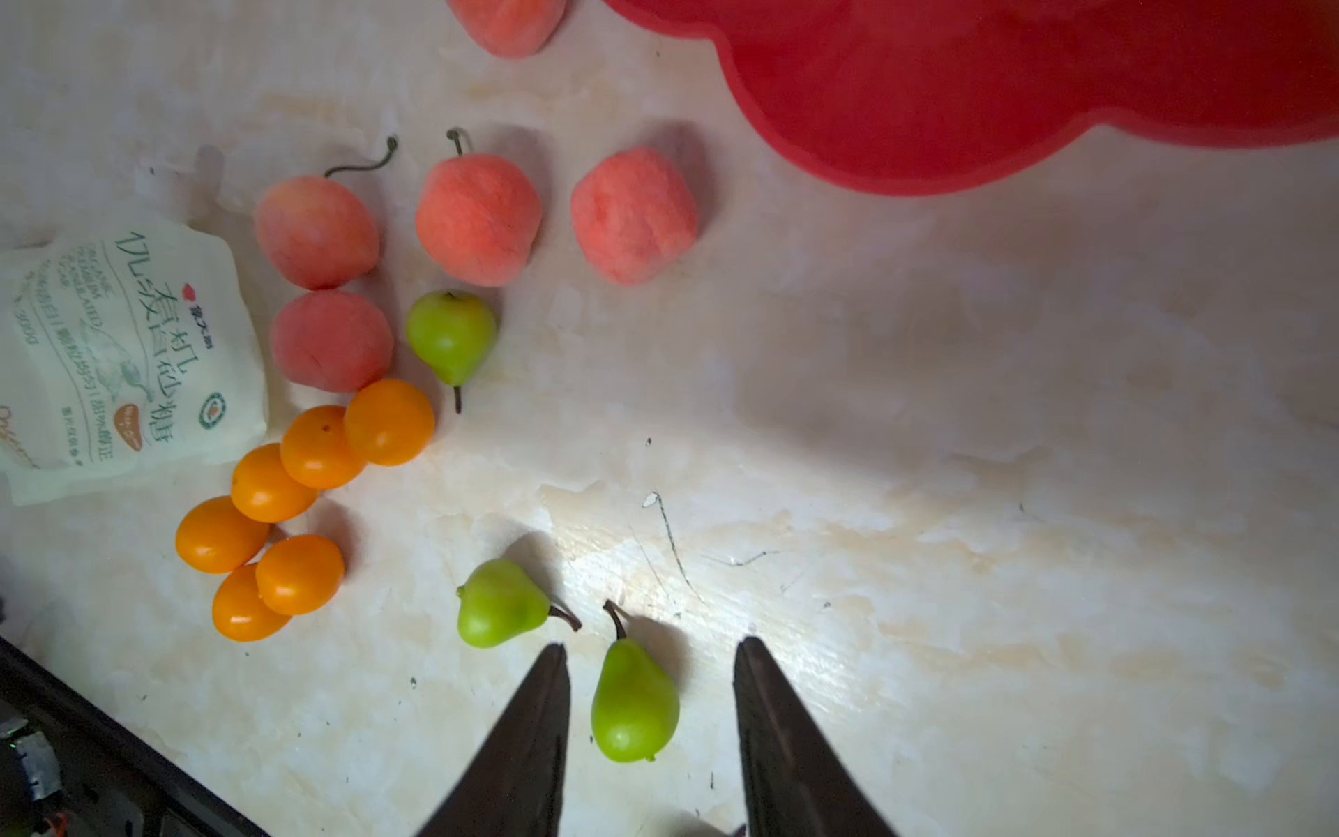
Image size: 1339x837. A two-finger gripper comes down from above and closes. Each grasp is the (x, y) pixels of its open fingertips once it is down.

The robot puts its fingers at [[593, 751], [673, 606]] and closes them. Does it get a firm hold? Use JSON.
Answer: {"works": true}

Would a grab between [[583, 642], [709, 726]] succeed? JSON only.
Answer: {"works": true}

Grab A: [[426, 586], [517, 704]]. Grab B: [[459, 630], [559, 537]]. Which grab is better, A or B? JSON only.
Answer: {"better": "B", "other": "misses"}

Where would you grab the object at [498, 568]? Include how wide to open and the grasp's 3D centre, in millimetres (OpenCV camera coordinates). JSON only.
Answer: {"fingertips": [[497, 515], [529, 663]], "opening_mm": 58, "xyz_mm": [-57, 74, 193]}

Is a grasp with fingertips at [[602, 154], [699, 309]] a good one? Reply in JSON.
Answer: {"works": true}

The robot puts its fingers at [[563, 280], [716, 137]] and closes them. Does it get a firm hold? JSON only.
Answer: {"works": false, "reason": "blocked"}

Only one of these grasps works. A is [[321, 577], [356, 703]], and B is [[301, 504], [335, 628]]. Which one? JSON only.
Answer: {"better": "B", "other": "finger_hits_object"}

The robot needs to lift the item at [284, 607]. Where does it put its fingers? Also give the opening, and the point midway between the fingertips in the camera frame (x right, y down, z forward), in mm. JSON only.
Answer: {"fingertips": [[287, 534], [365, 591]], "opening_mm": 50, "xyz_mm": [-152, 72, 219]}

